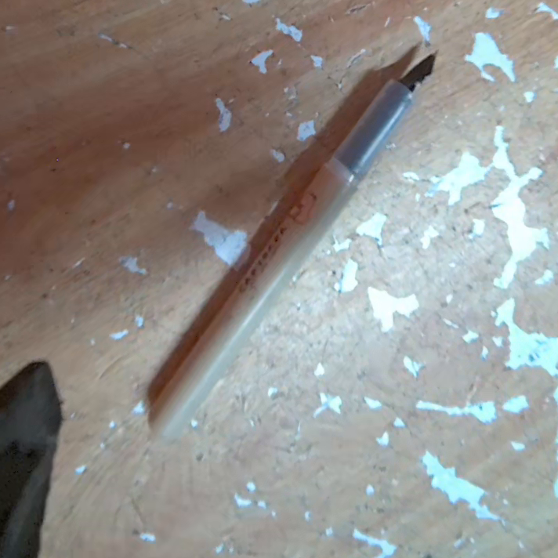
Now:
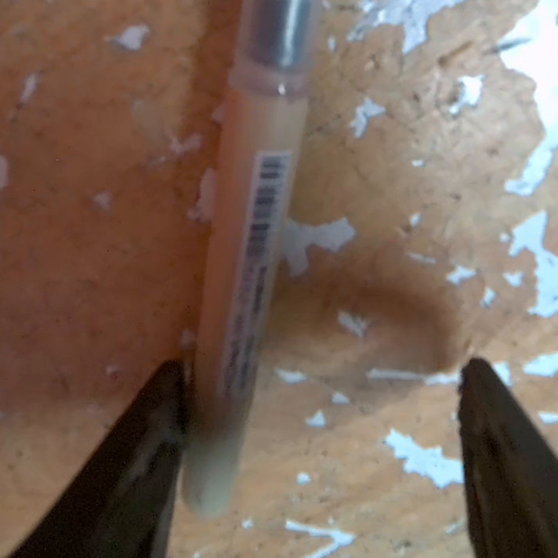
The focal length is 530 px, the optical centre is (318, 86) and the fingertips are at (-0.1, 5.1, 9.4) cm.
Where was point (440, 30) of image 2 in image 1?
[466, 195]
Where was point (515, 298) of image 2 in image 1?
[498, 354]
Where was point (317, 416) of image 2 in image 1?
[384, 437]
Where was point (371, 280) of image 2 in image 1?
[424, 336]
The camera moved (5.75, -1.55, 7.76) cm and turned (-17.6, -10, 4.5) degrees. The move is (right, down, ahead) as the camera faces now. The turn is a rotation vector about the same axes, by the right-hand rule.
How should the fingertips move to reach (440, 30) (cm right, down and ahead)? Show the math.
Same point in image 1: (466, 195)
Lens distortion: small
With the camera's turn undone = (466, 195) rotated by (17.6, 10, -4.5) degrees = (572, 16)
Disparity in x = 572 − 440 = 132 px
Pixels from centre = 572 − 318 = 254 px
Depth = (focal length × move right − pixels from centre × move ahead) / disparity = (530 × 5.75 − 254 × 7.76) / 132 = (3047.5 − 1971.04) / 132 = 1076.46 / 132 = 8.2 cm
Right of the camera = (x − centre x) × depth / focal length = (440 − 318) × 8.2 / 530 = 1.9 cm
Down from the camera = (y − centre y) × depth / focal length = (30 − 86) × 8.2 / 530 = -0.9 cm
Offset = (right, down, depth) − fingertips = (1.9, -0.9, 8.2) − (-0.1, 5.1, 9.4) = (2.0, -6.0, -1.2) cm
Between the fingers? no
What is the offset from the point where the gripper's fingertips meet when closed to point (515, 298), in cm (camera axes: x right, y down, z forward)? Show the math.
Same point in image 1: (498, 354)
Lens distortion: small, but non-square pixels can throw off triangulation
Estimated depth ≈ 10.0 cm
Right of the camera ≈ 3.7 cm
Down from the camera ≈ 3.7 cm
Offset = (right, down, depth) − fingertips = (3.7, 3.7, 10.0) − (-0.1, 5.1, 9.4) = (3.8, -1.4, 0.6) cm
Between the fingers? maybe
